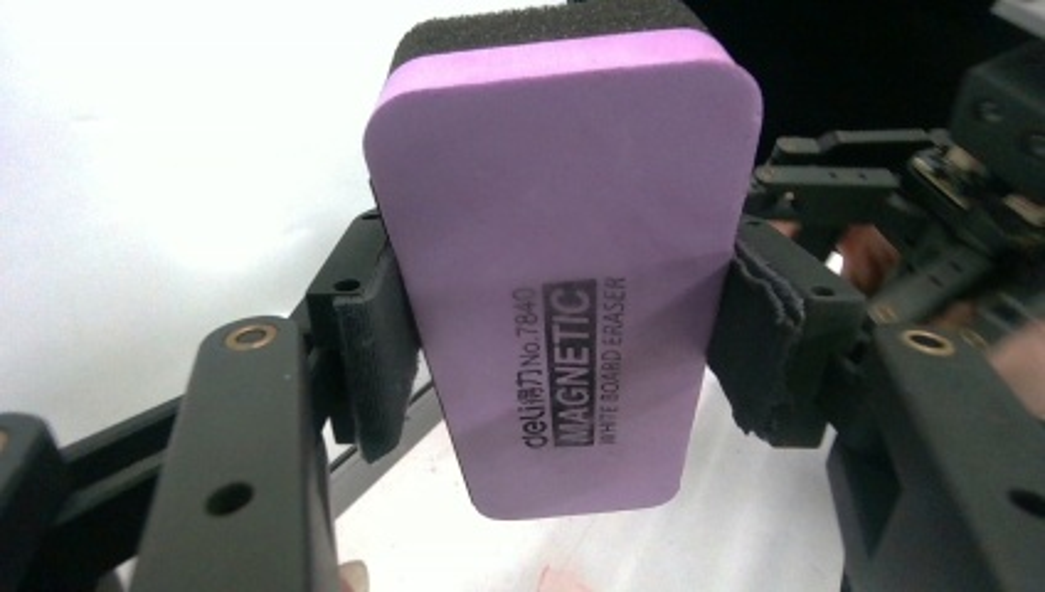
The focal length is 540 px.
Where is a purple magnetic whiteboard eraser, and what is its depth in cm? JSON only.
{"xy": [560, 265], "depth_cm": 8.9}
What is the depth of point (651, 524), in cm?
24.2
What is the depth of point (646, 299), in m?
0.09
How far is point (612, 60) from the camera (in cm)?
7.1
